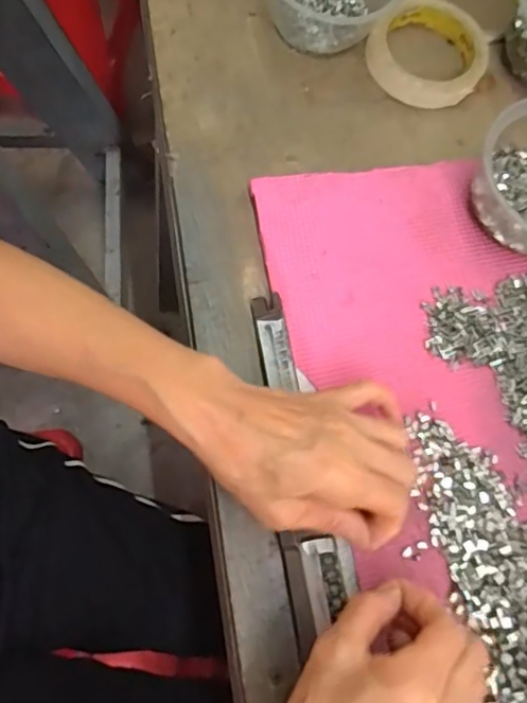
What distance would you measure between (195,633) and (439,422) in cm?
35.4

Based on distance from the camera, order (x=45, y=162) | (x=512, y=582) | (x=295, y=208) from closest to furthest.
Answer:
(x=512, y=582), (x=295, y=208), (x=45, y=162)

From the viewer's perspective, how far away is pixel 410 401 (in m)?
0.420

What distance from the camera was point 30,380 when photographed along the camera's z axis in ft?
3.517

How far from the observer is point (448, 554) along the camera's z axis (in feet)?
1.310

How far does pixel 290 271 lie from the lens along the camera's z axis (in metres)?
0.426

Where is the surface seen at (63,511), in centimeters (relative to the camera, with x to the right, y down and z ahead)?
(-18.4, 14.4, 54.6)

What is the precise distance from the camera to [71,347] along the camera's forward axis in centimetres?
33.7

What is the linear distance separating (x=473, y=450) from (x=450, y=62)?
1.079ft

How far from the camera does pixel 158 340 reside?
34.5 centimetres

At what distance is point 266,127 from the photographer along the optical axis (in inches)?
18.16

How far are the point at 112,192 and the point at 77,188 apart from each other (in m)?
0.220

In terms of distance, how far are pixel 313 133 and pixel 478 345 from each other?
206 millimetres

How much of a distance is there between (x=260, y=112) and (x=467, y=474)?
0.305m

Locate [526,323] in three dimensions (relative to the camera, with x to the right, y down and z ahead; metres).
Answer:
(0.184, -0.022, 0.439)

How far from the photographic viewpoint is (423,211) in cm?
45.4

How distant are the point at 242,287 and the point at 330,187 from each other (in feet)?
0.339

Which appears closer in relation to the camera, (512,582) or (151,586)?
(512,582)

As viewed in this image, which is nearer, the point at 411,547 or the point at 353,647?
the point at 353,647

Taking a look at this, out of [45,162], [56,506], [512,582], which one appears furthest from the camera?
[45,162]

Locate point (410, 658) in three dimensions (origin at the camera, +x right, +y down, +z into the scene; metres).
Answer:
(0.070, 0.147, 0.314)

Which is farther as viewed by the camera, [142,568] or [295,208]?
[142,568]

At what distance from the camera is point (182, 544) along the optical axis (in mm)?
600
